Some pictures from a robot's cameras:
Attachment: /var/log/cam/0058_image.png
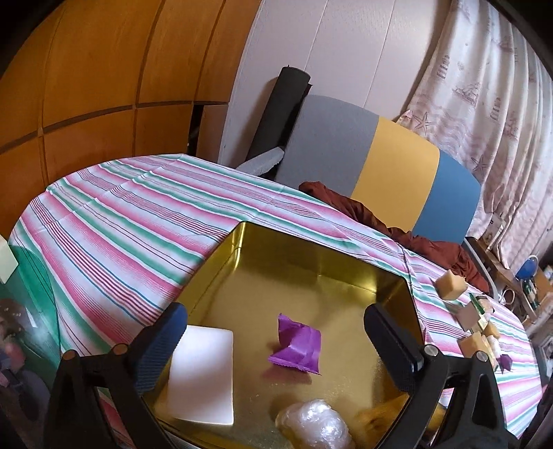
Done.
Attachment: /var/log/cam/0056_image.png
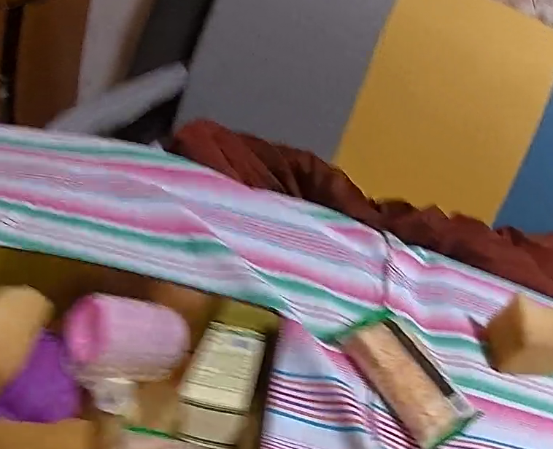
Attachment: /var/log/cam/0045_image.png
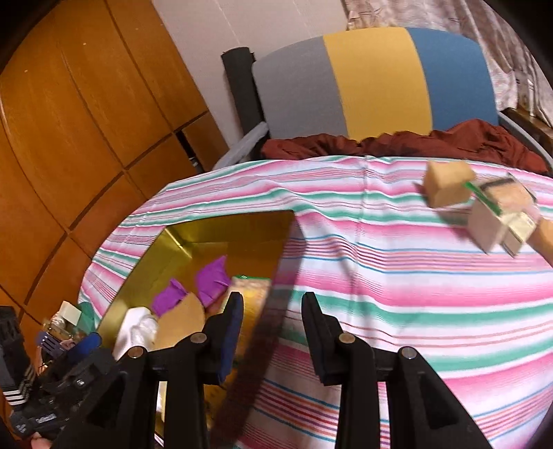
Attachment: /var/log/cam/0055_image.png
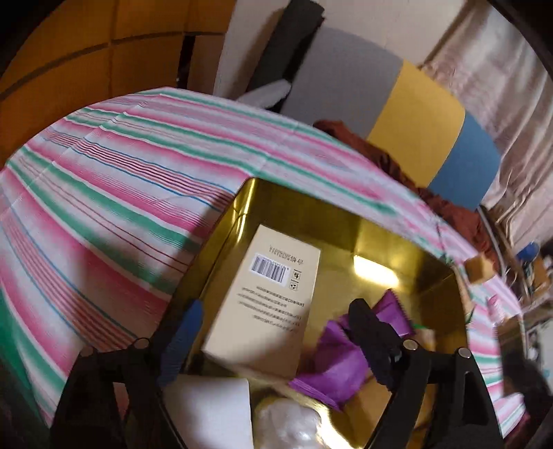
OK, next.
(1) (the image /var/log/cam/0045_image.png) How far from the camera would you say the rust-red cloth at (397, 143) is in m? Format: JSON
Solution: {"answer_m": 0.339}
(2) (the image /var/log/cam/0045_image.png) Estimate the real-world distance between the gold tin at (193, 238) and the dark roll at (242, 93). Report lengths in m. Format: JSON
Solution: {"answer_m": 0.957}
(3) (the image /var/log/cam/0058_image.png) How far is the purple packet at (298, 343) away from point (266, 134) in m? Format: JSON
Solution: {"answer_m": 1.080}
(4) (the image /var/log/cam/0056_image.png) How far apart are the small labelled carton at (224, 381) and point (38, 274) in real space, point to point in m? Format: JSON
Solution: {"answer_m": 0.159}
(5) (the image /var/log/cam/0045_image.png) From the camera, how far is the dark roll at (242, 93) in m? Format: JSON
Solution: {"answer_m": 0.925}
